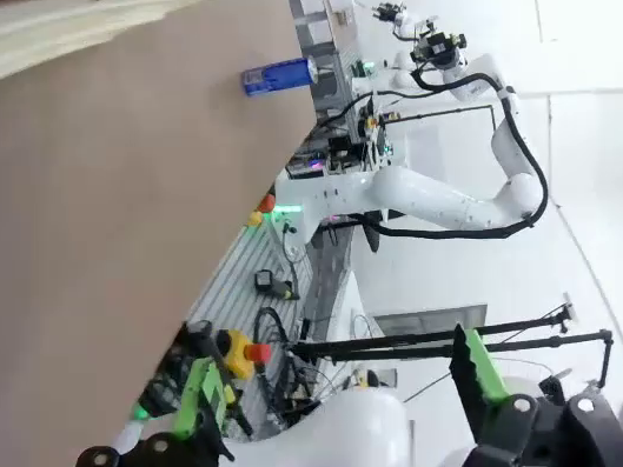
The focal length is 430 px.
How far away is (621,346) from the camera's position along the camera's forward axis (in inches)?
104.91

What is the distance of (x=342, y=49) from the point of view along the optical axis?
2.63 metres

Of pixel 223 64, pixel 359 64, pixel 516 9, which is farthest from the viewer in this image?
pixel 516 9

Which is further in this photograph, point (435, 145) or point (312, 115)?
point (435, 145)

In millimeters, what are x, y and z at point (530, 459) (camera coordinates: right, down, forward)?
(56, 58, 89)

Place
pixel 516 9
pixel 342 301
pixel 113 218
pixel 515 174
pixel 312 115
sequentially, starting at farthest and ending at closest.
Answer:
pixel 516 9
pixel 342 301
pixel 312 115
pixel 515 174
pixel 113 218

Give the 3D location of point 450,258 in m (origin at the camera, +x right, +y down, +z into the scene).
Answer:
(1.448, 0.252, 4.289)

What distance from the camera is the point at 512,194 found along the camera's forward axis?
3.205 ft

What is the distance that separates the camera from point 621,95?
12.150ft

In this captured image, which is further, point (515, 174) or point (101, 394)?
point (515, 174)

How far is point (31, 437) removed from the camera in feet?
0.88

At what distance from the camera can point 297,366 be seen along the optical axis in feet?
3.74

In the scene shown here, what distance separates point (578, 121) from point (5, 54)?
5.11 metres

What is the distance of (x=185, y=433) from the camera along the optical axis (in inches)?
3.88

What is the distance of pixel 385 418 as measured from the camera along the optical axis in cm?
44.4

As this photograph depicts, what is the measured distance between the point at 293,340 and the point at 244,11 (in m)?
0.88

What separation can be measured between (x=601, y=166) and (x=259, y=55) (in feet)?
15.96

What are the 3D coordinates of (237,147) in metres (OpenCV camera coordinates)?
(-0.126, -0.147, 0.711)

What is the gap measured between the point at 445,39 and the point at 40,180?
1.00m

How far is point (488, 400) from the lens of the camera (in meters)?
0.10

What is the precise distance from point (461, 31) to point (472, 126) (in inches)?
41.24

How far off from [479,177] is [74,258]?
4.50 metres

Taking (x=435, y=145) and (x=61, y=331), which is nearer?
(x=61, y=331)
